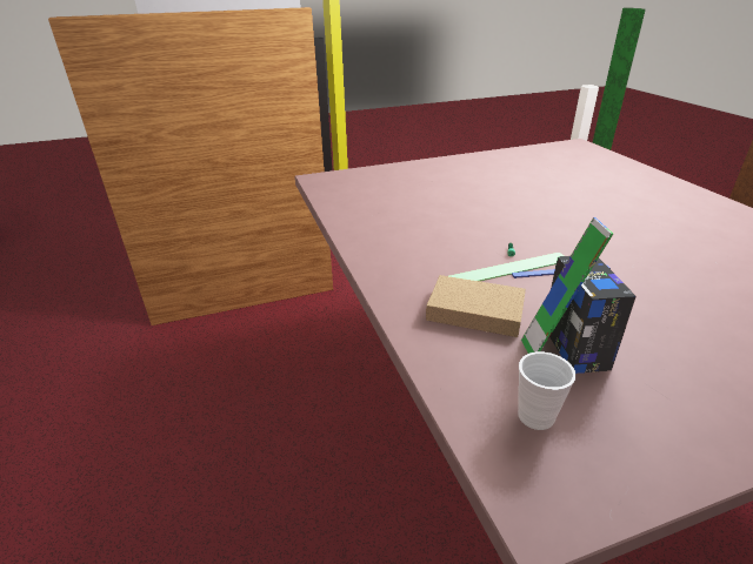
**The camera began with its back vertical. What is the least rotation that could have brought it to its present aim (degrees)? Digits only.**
33

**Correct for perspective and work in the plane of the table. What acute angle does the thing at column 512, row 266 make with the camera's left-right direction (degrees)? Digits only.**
20

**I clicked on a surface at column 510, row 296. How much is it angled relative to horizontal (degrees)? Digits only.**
0

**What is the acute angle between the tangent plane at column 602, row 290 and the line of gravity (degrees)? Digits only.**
90

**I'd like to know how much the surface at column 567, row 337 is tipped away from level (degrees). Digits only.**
90

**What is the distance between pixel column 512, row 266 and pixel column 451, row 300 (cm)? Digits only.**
20.7

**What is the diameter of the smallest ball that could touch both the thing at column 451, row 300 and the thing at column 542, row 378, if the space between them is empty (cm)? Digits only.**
13.2

